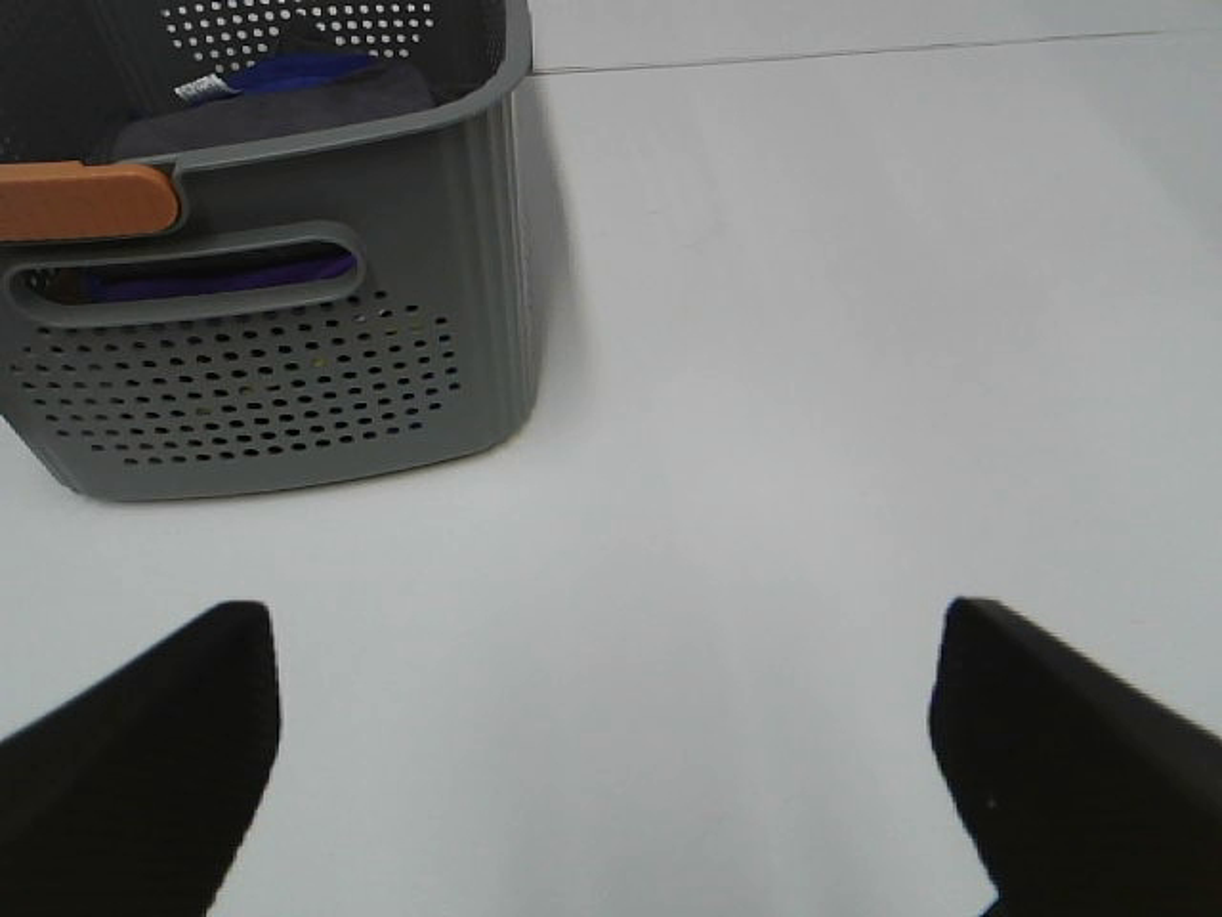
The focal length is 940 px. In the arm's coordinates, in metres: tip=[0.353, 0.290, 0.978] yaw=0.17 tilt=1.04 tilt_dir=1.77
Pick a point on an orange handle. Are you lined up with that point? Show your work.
Orange handle: pixel (86, 197)
Spot straight below the gripper: below the image
Gap right in the image ≈ -0.156 m
Gap up in the image ≈ 0.177 m
Image right, in the arm's axes = (cos(yaw), sin(yaw)) = (cos(0.17), sin(0.17)) = (0.986, 0.169)
Image up, in the arm's axes = (-sin(yaw), cos(yaw)) = (-0.169, 0.986)
Move = gap right × image right + gap up × image up = -0.156 × (0.986, 0.169) + 0.177 × (-0.169, 0.986) = (-0.184, 0.148) m
New position = tip + move = (0.353, 0.290) + (-0.184, 0.148) = (0.169, 0.438) m
Length of the move = √((-0.184)² + 0.148²) = 0.236 m
Lined up (within 0.02 m)? 0.236 ≥ 0.02, so no
